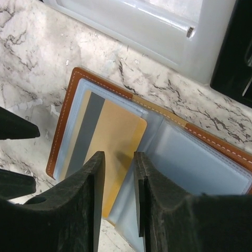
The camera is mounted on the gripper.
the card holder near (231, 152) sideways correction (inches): right by 2.6
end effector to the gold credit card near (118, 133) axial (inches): 0.7
